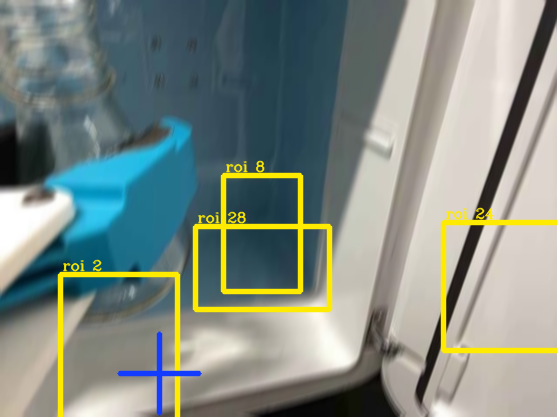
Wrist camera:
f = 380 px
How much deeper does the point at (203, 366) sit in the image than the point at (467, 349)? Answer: around 5.1 cm
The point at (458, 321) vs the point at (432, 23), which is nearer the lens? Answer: the point at (432, 23)
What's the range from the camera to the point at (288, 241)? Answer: around 39.0 cm
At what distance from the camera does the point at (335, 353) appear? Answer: around 28.2 cm
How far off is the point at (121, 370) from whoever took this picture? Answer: around 26.1 cm
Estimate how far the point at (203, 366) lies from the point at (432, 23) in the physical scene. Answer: around 24.9 cm
